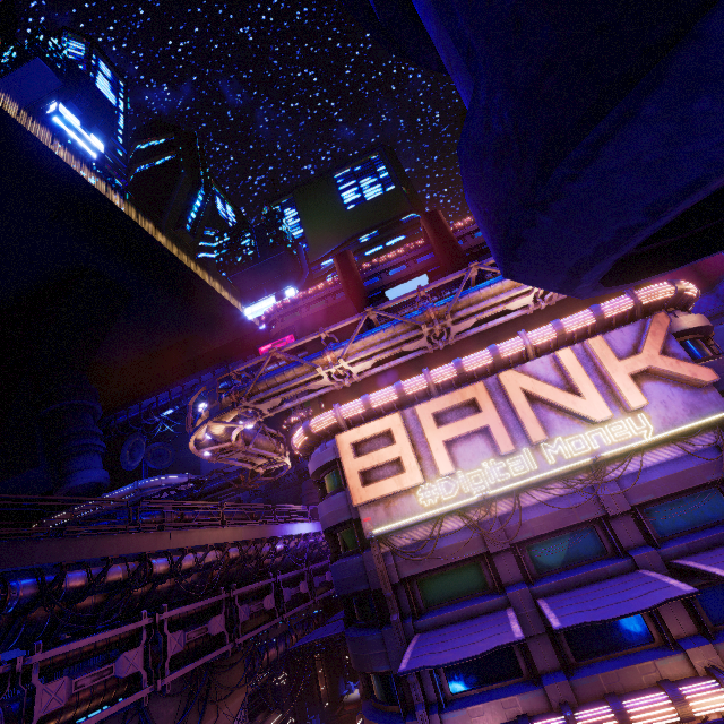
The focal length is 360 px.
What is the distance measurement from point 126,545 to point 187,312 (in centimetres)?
7072

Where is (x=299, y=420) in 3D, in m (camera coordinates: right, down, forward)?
(-9.53, 8.84, 54.94)

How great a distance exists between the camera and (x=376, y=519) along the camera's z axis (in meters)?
16.2

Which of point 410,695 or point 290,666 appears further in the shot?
point 290,666

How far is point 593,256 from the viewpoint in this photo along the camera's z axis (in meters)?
1.32

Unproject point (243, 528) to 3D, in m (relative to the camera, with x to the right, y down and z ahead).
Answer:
(-6.29, 8.87, 19.25)

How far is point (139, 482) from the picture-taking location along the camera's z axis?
45.2 metres

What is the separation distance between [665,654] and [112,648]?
20.0 m

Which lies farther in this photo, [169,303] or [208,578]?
[169,303]

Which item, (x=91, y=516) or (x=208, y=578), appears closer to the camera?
(x=208, y=578)

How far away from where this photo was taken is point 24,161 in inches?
1892

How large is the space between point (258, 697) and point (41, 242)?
65.2 meters

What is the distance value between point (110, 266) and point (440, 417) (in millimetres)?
65334

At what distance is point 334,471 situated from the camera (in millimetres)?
19719

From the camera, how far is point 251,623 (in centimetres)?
2064

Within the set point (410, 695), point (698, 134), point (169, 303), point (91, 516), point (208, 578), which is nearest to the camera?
point (698, 134)

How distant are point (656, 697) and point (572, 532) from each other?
17.2 feet

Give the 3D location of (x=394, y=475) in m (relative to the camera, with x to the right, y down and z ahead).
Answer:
(1.43, 5.04, 16.06)

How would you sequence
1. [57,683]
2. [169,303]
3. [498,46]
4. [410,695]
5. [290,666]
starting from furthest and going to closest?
[169,303]
[290,666]
[410,695]
[57,683]
[498,46]

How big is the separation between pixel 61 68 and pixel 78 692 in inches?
3851

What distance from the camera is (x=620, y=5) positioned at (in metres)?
0.82

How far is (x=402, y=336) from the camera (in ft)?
52.2

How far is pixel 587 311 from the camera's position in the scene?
17.2 m
